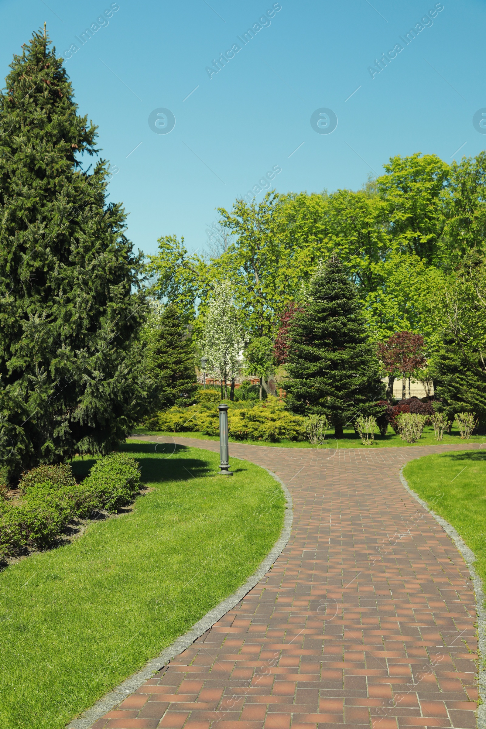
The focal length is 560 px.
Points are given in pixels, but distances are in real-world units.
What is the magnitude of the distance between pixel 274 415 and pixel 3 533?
620 inches

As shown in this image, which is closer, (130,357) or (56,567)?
(56,567)

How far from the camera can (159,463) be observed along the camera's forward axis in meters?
15.7

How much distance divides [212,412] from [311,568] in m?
19.6

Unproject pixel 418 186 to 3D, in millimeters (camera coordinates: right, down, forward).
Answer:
(12054, -12284, 38781)

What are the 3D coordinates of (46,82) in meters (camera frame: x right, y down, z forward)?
(-4.02, -5.78, 11.53)

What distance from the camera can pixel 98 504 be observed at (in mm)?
9672

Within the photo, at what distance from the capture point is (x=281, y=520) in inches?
370

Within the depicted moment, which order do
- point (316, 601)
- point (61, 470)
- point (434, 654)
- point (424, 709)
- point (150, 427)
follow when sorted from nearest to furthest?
point (424, 709)
point (434, 654)
point (316, 601)
point (61, 470)
point (150, 427)

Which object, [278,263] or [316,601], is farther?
[278,263]

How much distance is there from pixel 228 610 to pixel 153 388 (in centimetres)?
656

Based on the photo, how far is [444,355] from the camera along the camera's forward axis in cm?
2464

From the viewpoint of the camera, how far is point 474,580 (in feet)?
20.8

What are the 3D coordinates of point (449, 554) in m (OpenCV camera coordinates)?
(2.72, 2.50, 7.42)

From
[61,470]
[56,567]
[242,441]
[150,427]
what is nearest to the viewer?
[56,567]

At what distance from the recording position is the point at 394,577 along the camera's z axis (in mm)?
6578

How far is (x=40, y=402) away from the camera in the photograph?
10.1 m

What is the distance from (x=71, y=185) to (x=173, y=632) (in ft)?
29.0

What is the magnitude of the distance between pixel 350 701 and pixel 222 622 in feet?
5.57

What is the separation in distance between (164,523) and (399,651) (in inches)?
198

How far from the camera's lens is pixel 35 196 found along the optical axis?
10.9 meters

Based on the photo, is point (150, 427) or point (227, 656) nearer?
point (227, 656)

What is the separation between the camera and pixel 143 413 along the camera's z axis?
38.7 ft
